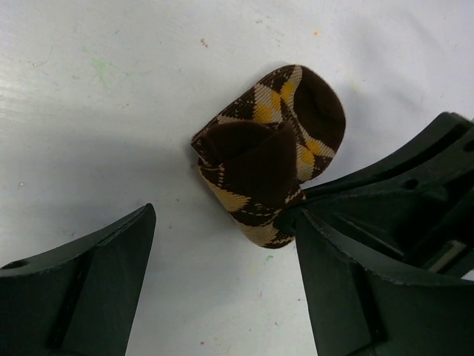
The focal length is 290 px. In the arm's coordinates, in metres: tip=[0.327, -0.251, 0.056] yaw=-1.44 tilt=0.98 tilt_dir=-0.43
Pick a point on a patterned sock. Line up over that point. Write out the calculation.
Patterned sock: pixel (274, 140)
Where the gripper would land: (184, 202)
Offset right in the picture ≈ 0.027 m
Offset up in the picture ≈ 0.038 m
Picture right, in the arm's axes = (cos(yaw), sin(yaw)) = (cos(-1.44), sin(-1.44)) = (0.130, -0.991)
Picture up, in the arm's axes = (-sin(yaw), cos(yaw)) = (0.991, 0.130)
Move = offset right × picture right + offset up × picture up = 0.027 × (0.130, -0.991) + 0.038 × (0.991, 0.130) = (0.041, -0.022) m
New position = tip + move = (0.327, -0.251) + (0.041, -0.022) = (0.368, -0.273) m
Length of the move = √(0.041² + (-0.022)²) = 0.047 m
Lined up before moving (within 0.02 m)? 0.047 ≥ 0.02, so no
